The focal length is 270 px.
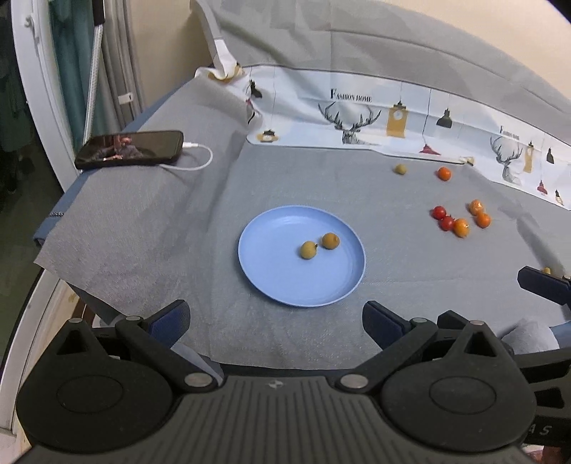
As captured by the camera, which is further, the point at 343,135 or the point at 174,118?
the point at 343,135

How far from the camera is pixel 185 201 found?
1.163 feet

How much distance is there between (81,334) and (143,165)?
0.30 metres

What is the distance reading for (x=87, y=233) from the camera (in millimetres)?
232

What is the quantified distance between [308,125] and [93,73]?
0.65 m

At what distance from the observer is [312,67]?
623 mm

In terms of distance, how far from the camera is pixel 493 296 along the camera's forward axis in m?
0.38

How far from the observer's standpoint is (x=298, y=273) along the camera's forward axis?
404 millimetres

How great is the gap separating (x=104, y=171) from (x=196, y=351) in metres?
0.26

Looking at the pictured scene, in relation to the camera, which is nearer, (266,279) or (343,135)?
(266,279)

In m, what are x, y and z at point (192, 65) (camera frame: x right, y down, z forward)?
(-0.320, -0.647, 0.806)

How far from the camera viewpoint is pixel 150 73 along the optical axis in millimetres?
823

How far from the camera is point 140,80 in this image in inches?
32.65

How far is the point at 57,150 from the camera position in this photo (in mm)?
733

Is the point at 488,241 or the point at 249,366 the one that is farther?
the point at 488,241

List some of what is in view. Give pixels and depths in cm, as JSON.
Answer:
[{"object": "grey cloth", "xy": [150, 221], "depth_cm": 28.4}]

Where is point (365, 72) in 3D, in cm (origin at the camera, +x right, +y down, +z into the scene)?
(24.8, -47.1, 62.0)

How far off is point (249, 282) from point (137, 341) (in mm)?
316
